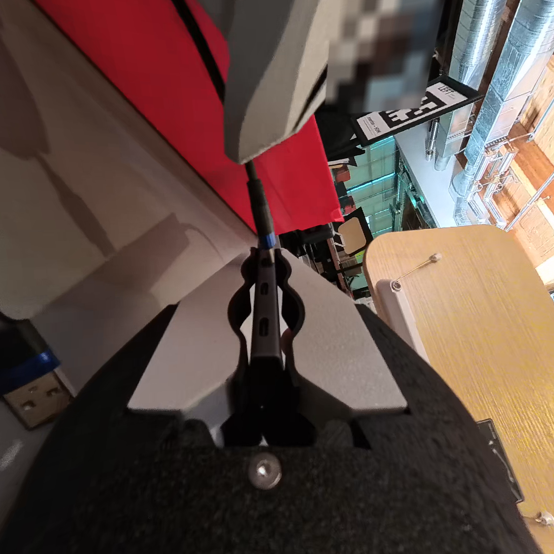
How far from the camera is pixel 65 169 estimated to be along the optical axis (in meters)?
0.113

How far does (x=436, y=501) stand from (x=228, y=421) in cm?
5.2

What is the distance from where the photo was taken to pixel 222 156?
0.216 metres

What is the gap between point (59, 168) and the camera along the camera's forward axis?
11.0 cm

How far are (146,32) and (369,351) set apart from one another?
0.586 feet

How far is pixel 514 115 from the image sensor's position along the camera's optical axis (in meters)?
3.393

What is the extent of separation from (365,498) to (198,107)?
206 millimetres

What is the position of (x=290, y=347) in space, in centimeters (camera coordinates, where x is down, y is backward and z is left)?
(2.2, -8.4, -0.4)

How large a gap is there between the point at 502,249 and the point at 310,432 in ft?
1.391

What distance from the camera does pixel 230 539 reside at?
1.63 inches

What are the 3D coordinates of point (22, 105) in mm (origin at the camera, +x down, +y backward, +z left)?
(-65, -104, 98)

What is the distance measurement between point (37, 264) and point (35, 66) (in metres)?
0.090

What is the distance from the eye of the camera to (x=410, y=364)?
0.075m

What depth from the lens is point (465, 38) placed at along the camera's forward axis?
3276 mm

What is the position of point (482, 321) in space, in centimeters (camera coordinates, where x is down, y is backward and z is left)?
(5.2, -33.0, -23.8)

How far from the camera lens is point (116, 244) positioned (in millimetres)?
126

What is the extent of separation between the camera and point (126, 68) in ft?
0.496

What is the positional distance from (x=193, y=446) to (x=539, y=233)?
5.735m
